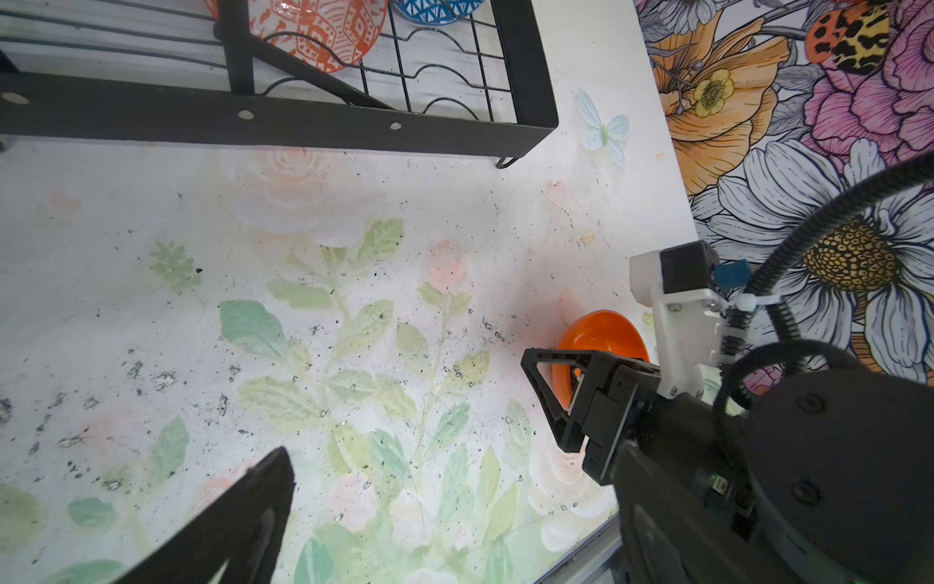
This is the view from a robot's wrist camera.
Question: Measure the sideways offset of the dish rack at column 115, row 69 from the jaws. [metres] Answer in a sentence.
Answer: The side-to-side move that centers the gripper on the dish rack at column 115, row 69 is 0.224 m to the left.

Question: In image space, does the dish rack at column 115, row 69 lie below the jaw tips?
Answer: No.

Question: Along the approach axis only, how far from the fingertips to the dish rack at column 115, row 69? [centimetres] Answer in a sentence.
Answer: The fingertips would come level with the dish rack at column 115, row 69 after a forward move of 19.6 cm.

